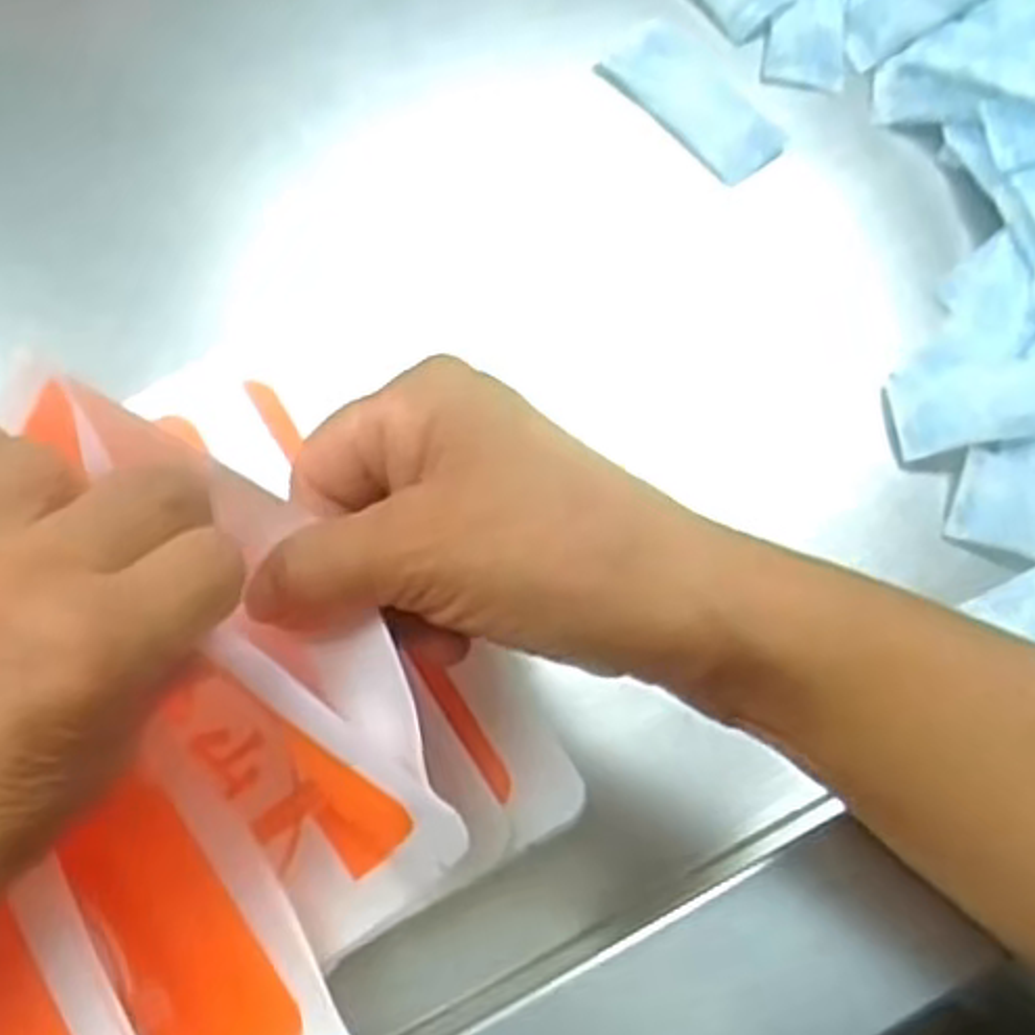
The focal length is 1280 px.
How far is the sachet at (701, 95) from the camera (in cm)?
45.0
